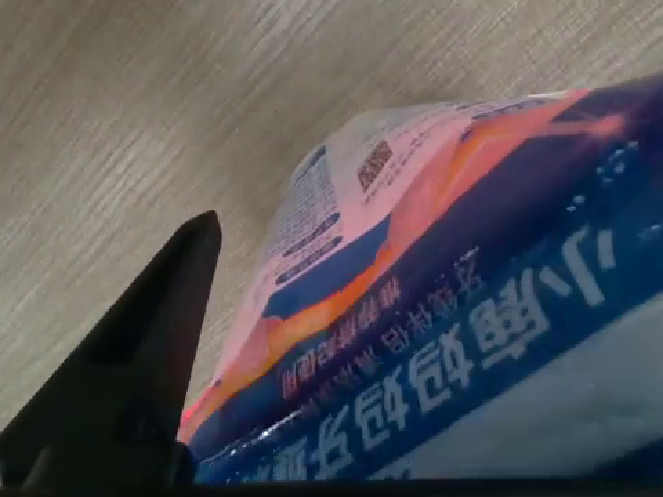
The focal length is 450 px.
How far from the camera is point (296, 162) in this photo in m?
0.210

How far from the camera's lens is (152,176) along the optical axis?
0.214m

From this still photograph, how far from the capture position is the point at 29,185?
21.9 centimetres

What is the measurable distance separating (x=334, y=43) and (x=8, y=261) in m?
0.194

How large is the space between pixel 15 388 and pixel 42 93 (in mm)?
166

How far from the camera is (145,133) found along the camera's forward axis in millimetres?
208

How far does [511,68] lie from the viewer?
0.636 feet

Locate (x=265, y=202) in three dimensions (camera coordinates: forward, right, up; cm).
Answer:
(21.7, -3.1, 2.2)

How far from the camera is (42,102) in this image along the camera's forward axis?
0.206m

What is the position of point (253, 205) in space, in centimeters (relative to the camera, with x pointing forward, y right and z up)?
(21.7, -3.7, 2.1)

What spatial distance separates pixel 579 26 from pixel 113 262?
242 mm

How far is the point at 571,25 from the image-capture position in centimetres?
18.8

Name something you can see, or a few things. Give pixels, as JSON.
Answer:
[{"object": "packet", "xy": [503, 304]}]

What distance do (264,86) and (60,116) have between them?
0.094 meters

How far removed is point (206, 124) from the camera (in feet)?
0.673
